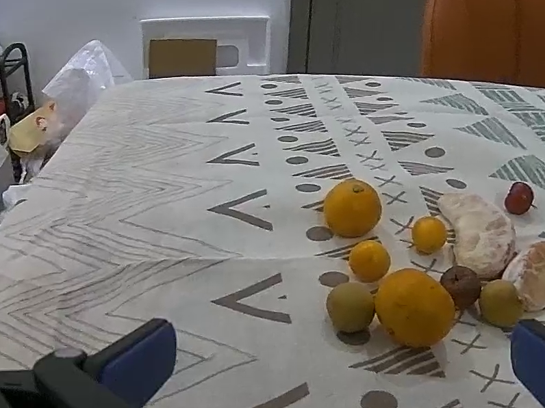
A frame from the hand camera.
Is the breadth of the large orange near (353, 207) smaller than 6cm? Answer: yes
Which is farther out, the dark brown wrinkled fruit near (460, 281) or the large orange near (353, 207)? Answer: the large orange
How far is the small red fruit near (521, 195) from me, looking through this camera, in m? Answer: 0.38m
